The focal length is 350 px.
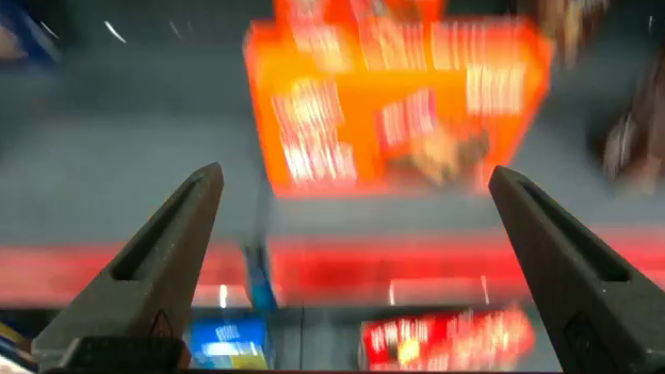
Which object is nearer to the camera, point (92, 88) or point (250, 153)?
point (250, 153)

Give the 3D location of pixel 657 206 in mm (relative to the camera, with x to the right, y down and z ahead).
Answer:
(238, 14, 253)

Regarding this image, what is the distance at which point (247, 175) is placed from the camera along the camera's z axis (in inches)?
10.78

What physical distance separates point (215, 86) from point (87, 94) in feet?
0.419

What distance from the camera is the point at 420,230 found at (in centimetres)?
23.8

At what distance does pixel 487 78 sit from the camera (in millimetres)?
200

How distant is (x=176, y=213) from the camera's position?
0.095 meters

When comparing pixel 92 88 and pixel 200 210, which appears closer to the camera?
pixel 200 210

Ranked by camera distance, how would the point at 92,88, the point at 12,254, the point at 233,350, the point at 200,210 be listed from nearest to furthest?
the point at 200,210
the point at 12,254
the point at 92,88
the point at 233,350

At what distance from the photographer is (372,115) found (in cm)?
21.7

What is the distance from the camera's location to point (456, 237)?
0.776 ft

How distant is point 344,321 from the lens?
22.93 inches

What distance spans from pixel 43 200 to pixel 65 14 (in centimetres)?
24.9

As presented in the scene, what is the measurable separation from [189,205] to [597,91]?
1.326 ft

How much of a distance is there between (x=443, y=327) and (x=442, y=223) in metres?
0.298

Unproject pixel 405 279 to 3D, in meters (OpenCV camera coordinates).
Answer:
(0.051, 0.065, 0.243)

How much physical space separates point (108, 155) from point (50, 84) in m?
0.151

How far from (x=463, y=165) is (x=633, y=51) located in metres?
0.320

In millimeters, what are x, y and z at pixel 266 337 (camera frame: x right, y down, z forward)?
(-91, 208, 484)

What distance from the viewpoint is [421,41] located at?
0.205 meters

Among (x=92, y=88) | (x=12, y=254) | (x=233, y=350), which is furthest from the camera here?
(x=233, y=350)

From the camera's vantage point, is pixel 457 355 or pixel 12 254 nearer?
pixel 12 254

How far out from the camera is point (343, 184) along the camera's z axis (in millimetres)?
261
